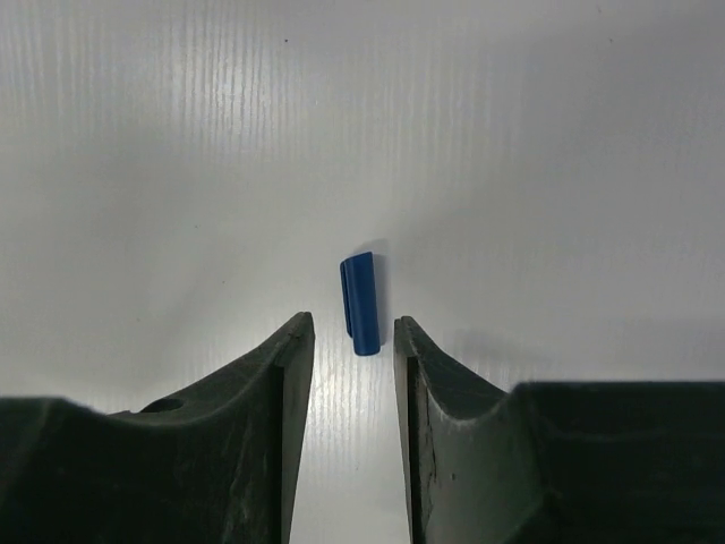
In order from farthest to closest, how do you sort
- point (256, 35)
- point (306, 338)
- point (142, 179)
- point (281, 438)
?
point (142, 179) → point (256, 35) → point (306, 338) → point (281, 438)

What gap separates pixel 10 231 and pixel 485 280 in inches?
9.21

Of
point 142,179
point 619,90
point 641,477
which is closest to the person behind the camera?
point 641,477

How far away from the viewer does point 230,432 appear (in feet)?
0.22

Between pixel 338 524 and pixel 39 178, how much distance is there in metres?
0.22

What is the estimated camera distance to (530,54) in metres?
0.16

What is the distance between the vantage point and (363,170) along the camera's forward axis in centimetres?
17.9

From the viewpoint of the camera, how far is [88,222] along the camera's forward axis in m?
0.21

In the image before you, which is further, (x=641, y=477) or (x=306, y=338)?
(x=306, y=338)

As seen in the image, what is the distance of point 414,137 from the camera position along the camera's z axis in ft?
0.57

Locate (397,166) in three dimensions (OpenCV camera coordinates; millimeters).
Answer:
(10, -41, 176)

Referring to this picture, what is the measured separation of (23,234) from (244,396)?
21.4 centimetres

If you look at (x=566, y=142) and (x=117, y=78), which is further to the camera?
(x=117, y=78)

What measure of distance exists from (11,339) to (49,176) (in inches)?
3.56

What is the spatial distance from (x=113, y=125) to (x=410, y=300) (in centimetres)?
15.7

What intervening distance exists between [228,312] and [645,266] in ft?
0.56

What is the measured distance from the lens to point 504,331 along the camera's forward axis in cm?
17.6

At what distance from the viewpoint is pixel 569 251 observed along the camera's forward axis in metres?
0.17

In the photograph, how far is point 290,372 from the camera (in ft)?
0.34

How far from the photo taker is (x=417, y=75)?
170 millimetres

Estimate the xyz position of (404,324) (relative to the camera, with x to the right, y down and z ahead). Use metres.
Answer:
(0.010, 0.017, 0.139)

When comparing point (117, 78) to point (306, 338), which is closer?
point (306, 338)

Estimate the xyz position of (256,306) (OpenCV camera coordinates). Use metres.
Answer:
(-0.051, 0.017, 0.198)
